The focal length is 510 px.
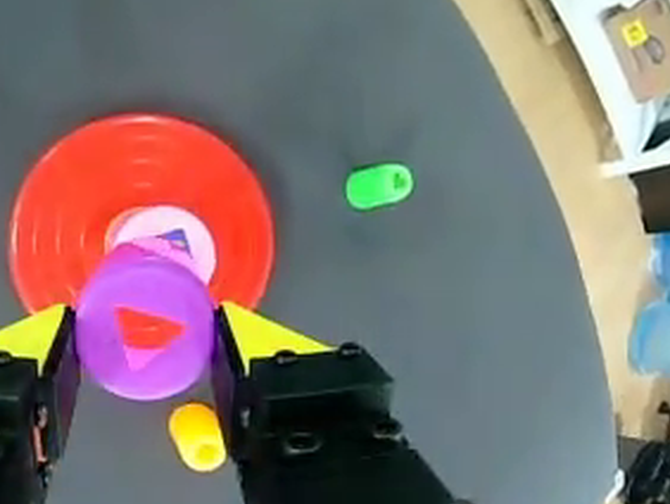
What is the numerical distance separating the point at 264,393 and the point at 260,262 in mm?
244

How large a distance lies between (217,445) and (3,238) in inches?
7.53

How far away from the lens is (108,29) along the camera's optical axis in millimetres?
294

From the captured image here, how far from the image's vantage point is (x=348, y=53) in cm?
37.1

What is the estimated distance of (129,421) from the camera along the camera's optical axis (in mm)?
315

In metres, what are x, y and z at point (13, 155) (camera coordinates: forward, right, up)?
(0.272, -0.206, 0.057)

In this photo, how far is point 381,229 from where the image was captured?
1.268 ft

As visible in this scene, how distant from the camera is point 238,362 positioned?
0.10 m

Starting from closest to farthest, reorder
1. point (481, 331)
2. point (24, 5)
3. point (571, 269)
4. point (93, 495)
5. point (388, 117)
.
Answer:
point (24, 5), point (93, 495), point (388, 117), point (481, 331), point (571, 269)

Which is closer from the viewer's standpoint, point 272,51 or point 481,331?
point 272,51

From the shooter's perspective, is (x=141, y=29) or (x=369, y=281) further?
(x=369, y=281)

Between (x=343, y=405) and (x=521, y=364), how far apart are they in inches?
16.79

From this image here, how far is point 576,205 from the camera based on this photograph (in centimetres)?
149.8

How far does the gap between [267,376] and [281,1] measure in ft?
1.10

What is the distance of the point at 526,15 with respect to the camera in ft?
4.65

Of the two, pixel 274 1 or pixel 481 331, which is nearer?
pixel 274 1

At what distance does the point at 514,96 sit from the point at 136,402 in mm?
1370

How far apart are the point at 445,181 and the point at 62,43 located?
0.32 m

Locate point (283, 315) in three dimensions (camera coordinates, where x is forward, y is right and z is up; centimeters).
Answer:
(35.7, -3.5, -4.5)

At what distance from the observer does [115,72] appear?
0.30 meters

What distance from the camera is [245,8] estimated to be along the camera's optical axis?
336mm

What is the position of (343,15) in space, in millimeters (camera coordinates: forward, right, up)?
(370, 14, 183)

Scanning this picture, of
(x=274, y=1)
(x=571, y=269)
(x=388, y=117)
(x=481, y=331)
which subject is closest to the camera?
(x=274, y=1)
